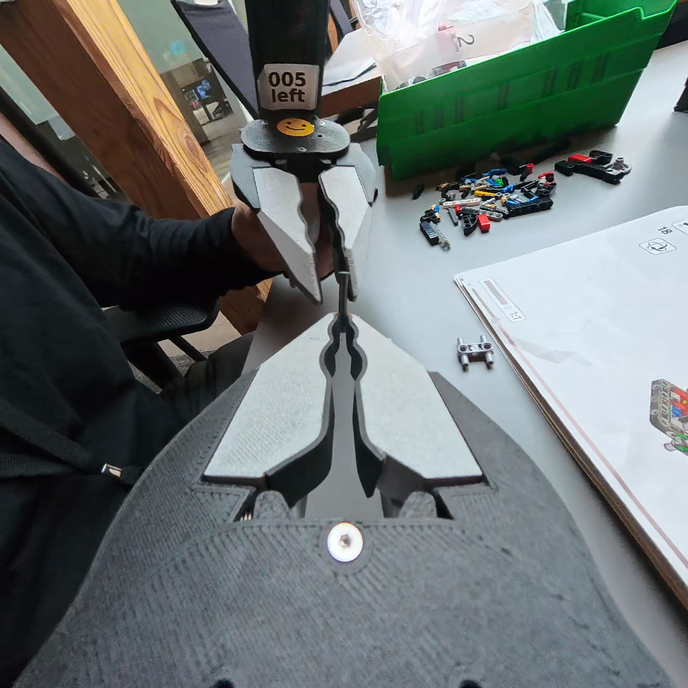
Operator: Check whether the open instruction booklet near (595, 316) lies at a greater depth than the black assembly near (595, 167). (yes/no)
Robot: no
Operator: Need depth of the green bin near (502, 93) from the camera. Give it in centimetres. Number only.
Robot: 32.4
Operator: Tell me how much more distant the spot at (264, 284) is than the spot at (297, 296). Give it in centimetres. Number only.
Robot: 72.6
Operator: in the picture how much farther away the thin dark axle near (343, 294) is than the spot at (122, 643)
Give it in centimetres. Number only.
Robot: 10.7
Operator: Is the spot at (346, 0) nearer to the point the photo was taken from than the spot at (558, 654)? (yes/no)
Robot: no
Operator: What's the distance between the open instruction booklet near (595, 316) and the green bin near (502, 93), in centimetres? Number only.
Robot: 29.0
Operator: What's the as-the-crow-flies distance from the thin dark axle near (343, 294) to the black assembly near (595, 167), in centimetres? Number only.
Robot: 33.1
Operator: I'd like the distance from the camera to the spot at (618, 410). Give it in centimetres. Number only.
Robot: 15.7
